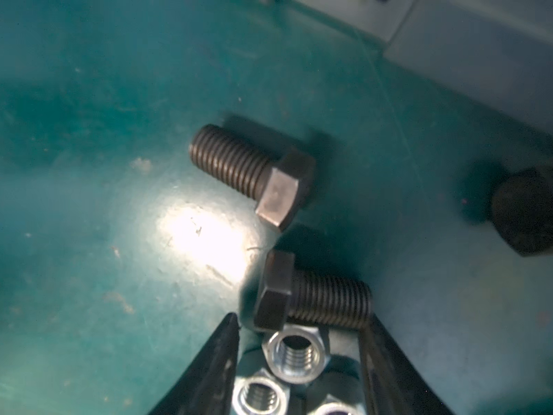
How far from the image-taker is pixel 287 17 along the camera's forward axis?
7.8cm

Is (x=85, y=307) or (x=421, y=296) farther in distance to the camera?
(x=85, y=307)

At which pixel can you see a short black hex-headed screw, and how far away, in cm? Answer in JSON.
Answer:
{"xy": [313, 293], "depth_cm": 8.0}

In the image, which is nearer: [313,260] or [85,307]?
[313,260]

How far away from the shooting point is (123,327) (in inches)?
4.51

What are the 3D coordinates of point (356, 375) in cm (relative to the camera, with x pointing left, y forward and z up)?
(-3.5, 10.0, -6.7)

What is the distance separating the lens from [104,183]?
102mm

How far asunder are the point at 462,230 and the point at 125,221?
135 millimetres

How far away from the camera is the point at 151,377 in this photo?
11.8 centimetres

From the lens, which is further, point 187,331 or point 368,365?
point 187,331

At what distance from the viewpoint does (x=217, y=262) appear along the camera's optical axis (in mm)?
101

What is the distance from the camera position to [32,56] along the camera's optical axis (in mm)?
96

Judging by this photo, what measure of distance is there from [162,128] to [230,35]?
4.1cm

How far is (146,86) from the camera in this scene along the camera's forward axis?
91 millimetres

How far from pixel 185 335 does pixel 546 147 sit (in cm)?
15.6

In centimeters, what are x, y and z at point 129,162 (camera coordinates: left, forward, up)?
(5.9, 9.8, 1.7)

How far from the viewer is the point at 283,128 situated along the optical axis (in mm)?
86
